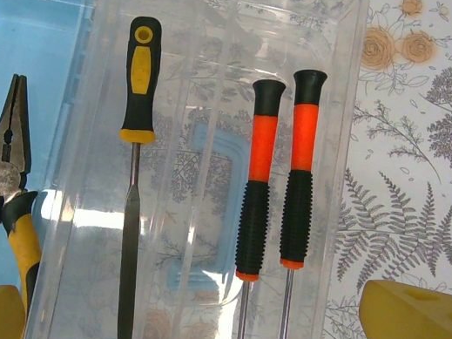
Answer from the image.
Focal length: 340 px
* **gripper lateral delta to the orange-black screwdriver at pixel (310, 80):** Right: 2.3 inches
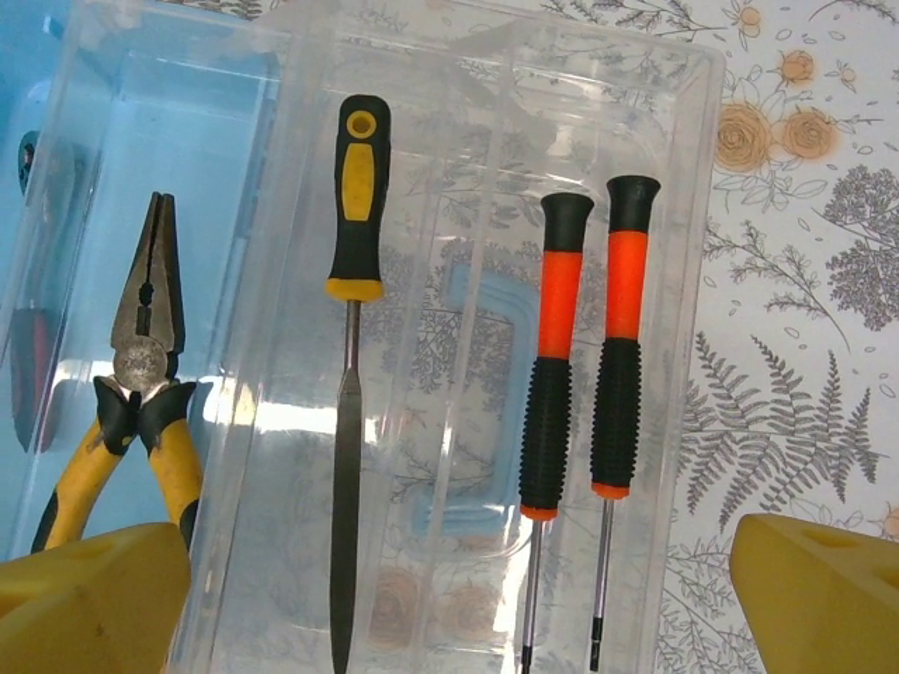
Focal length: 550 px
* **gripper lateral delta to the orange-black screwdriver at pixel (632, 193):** Right: 2.1 inches
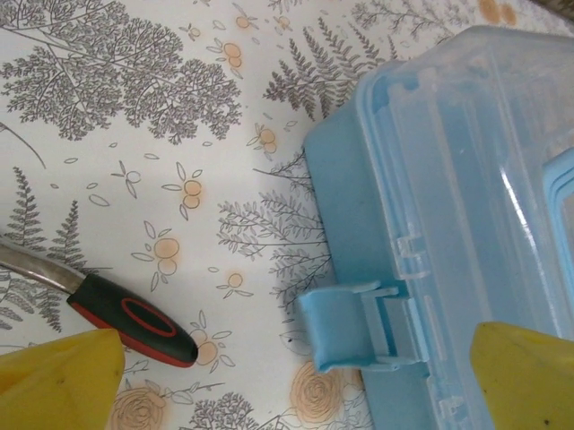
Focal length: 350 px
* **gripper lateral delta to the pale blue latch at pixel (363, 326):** Right: 1.6 inches
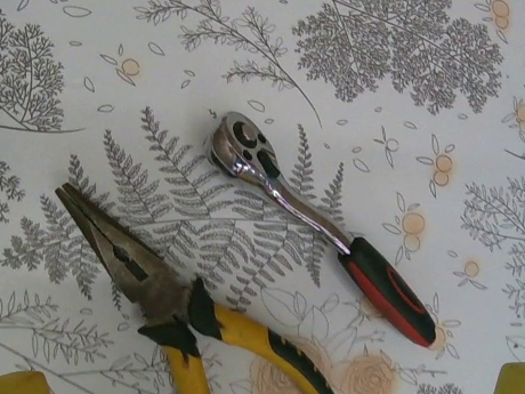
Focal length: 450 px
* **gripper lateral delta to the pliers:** Left: 1.6 inches
